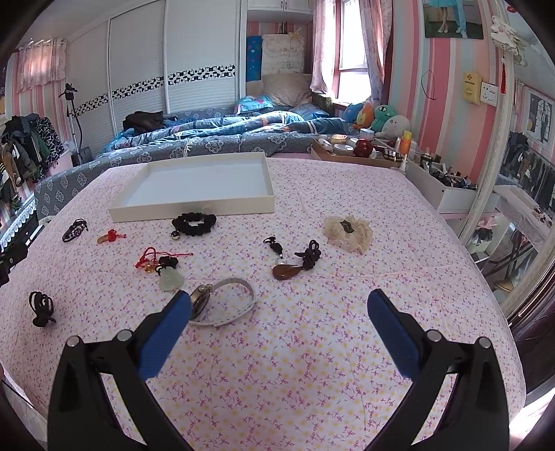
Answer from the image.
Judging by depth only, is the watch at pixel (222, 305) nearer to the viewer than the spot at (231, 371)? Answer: Nope.
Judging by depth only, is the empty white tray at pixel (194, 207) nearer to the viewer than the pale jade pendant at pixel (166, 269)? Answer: Nope.
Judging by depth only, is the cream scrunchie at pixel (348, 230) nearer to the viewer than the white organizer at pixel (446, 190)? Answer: Yep.
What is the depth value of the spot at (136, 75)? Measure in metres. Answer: Depth: 1.855 metres.
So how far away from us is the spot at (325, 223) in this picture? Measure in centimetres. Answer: It's 35.5 centimetres away.
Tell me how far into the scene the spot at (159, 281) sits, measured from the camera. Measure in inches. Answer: Depth: 9.3 inches.
